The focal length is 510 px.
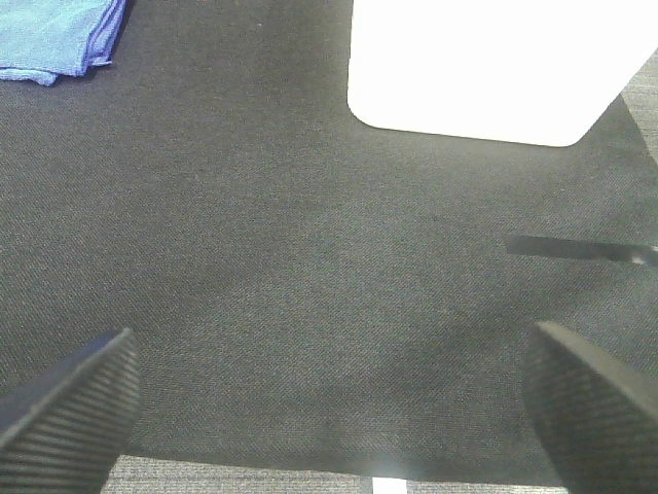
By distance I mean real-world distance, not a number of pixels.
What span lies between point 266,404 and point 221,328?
0.061 metres

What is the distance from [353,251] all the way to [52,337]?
215 millimetres

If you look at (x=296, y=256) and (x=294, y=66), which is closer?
(x=296, y=256)

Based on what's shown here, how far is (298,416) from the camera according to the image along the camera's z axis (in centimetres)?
32.7

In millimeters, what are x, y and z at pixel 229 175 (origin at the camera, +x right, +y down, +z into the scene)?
(-83, -45, 430)

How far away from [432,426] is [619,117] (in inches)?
14.63

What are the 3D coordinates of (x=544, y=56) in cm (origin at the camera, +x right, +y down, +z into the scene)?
(15.9, -12.8, 38.3)

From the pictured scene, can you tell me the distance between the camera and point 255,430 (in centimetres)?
32.0

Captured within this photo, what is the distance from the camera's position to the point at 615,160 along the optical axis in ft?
1.577

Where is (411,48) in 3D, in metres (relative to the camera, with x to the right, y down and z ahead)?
(0.062, -0.135, 0.388)

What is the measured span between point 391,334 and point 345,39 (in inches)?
12.98

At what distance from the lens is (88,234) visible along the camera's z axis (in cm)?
38.5

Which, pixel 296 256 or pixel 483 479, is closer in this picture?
pixel 483 479

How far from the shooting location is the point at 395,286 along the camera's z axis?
386mm

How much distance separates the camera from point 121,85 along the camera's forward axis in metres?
0.475

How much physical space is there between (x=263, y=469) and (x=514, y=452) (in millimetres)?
157

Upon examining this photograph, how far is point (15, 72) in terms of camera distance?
1.519 feet

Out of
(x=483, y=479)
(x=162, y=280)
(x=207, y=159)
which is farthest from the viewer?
(x=207, y=159)

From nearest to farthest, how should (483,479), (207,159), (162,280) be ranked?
(483,479)
(162,280)
(207,159)

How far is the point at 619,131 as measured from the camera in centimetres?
50.4

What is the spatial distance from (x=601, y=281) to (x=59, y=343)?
39.6 centimetres

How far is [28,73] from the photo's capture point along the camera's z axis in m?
0.463

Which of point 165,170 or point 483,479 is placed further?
point 165,170
